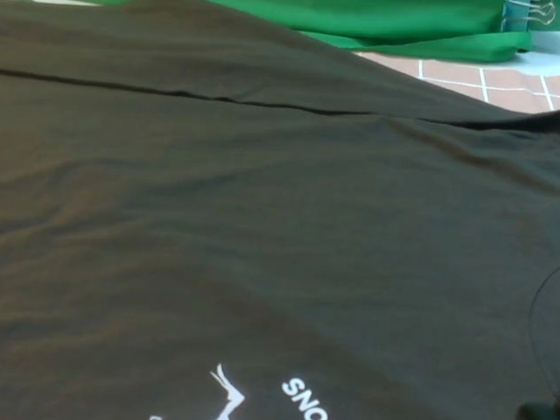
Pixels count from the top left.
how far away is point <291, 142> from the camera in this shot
51.6 cm
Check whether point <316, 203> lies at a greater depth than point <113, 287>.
yes
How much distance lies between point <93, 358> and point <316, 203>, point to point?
16.6 cm
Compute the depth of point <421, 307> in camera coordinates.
38.8 cm
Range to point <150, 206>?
44.4 cm
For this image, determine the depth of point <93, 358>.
34.4 cm
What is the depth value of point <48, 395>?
32.5 cm
